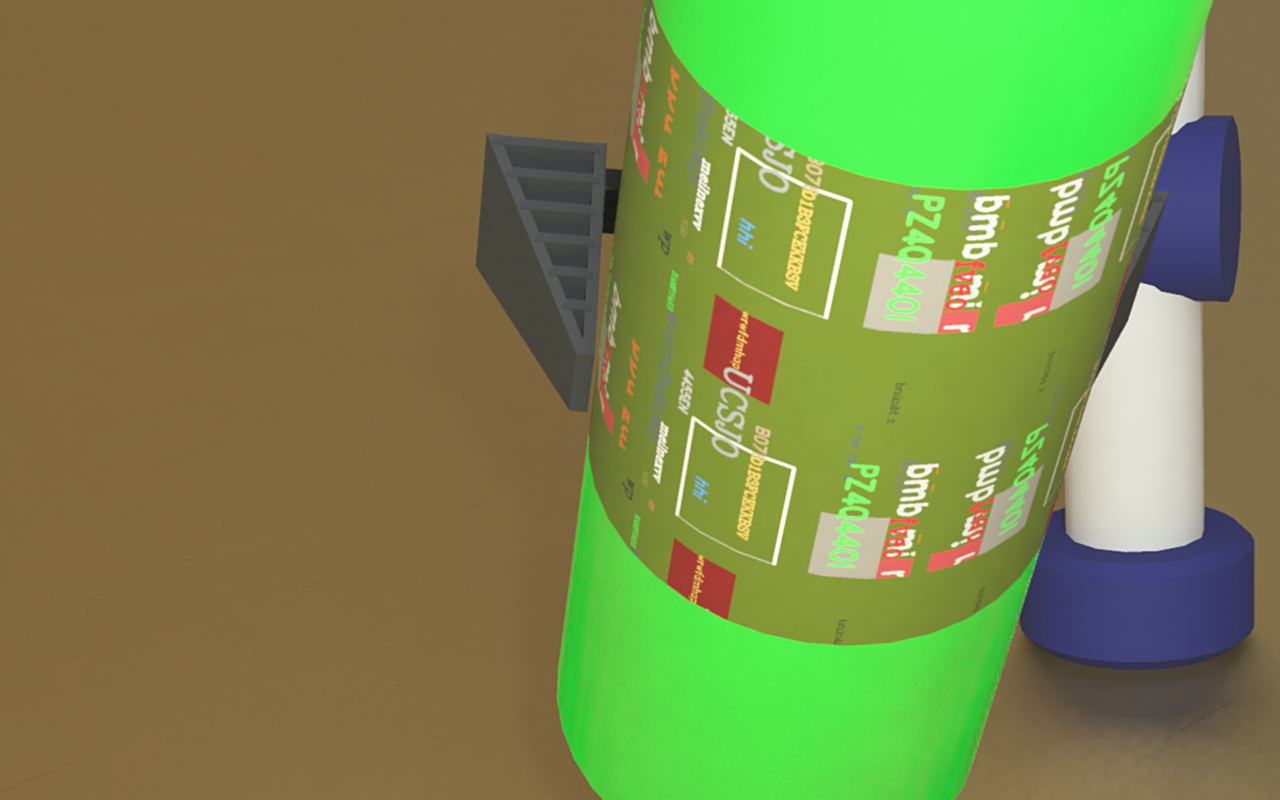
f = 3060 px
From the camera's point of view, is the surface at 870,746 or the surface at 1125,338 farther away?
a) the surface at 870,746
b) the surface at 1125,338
b) the surface at 1125,338
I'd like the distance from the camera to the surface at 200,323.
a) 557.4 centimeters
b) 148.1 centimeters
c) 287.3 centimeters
b) 148.1 centimeters
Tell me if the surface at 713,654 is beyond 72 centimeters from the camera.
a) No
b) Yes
a) No
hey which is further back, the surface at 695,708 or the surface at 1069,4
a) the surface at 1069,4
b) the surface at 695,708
b) the surface at 695,708
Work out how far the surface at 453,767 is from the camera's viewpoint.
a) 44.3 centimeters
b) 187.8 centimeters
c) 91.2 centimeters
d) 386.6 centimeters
c) 91.2 centimeters
